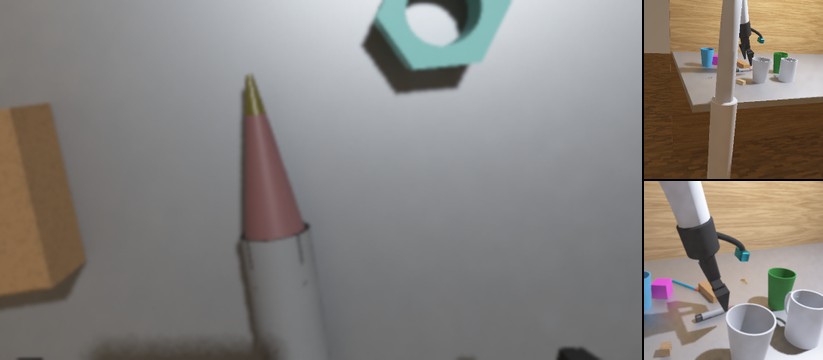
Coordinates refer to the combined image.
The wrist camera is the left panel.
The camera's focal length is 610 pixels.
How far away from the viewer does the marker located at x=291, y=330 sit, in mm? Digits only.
149
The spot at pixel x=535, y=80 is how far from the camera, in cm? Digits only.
15.5
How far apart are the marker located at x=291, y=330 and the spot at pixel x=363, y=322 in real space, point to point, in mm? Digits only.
26
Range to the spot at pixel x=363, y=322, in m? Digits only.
0.167
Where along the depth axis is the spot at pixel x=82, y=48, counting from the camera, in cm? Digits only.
15.4
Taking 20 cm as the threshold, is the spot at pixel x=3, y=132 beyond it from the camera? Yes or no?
No
